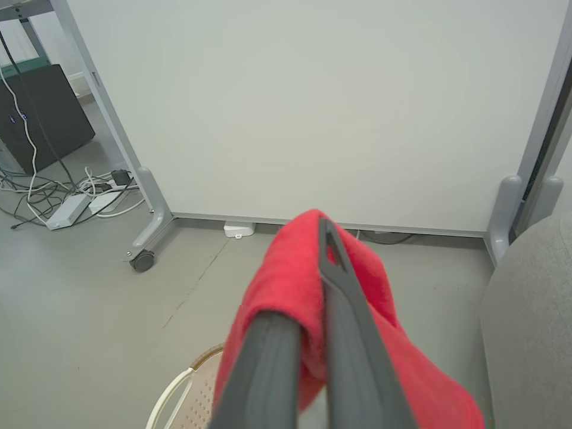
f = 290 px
What's the distance to the surface at <6, 140> from the camera position? No need to be exact. -> 154 cm.
Please report the distance between the lens and the surface at <57, 348>. No need to be exact. -> 73 cm.
What's the distance between the surface at <57, 348> and the surface at <6, 140>? No need to be exact. -> 138 cm.
I'm checking: the surface at <34, 58> further than 300 cm from the camera? -> No.
Measure the surface at <510, 261> to the surface at <288, 159>, straight line. No need to be exact. -> 51 cm.
the depth at the surface at <467, 106>? No need to be exact. -> 52 cm.
If you measured straight from the surface at <34, 58> to the surface at <467, 106> with a ruler, what would you get? No need to be exact. -> 222 cm.
